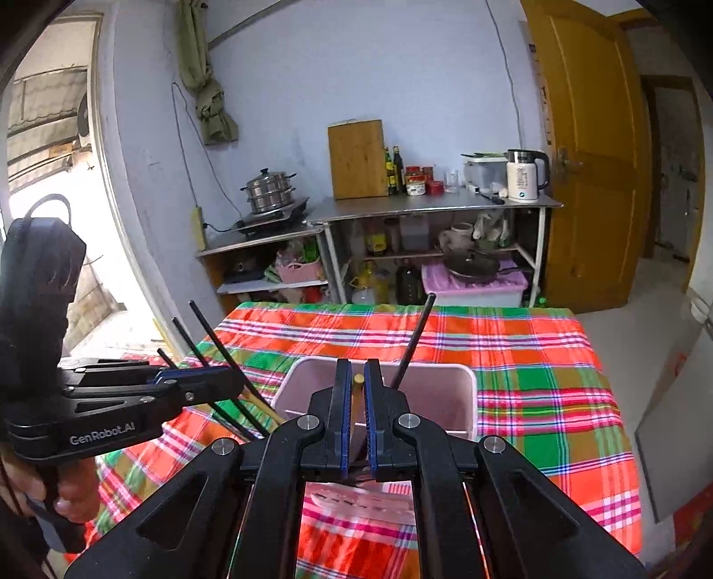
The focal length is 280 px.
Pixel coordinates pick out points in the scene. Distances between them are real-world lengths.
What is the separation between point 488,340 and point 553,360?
117mm

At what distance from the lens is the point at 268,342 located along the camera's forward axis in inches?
19.79

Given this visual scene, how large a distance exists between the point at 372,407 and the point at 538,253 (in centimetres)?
136.7

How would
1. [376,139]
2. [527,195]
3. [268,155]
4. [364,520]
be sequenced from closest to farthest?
[364,520] → [527,195] → [376,139] → [268,155]

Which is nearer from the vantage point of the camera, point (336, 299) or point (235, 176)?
point (336, 299)

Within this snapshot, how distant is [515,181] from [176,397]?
1.287m

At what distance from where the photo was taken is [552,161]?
3.085 feet

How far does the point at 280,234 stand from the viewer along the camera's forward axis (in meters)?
1.196

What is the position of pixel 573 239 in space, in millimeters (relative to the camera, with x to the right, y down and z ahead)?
(1167, -318, 1089)

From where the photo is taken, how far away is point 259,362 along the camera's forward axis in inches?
17.17

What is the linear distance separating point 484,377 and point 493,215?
1.222m

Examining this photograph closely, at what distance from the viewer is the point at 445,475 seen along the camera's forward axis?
0.183 ft

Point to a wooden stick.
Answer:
(358, 392)

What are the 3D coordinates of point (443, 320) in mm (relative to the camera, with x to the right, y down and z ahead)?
(157, 38, 469)

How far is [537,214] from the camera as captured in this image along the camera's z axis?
107.5 centimetres

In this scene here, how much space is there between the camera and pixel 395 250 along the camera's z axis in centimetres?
154.1

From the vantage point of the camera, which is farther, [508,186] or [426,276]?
[426,276]

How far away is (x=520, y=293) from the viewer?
3.864ft
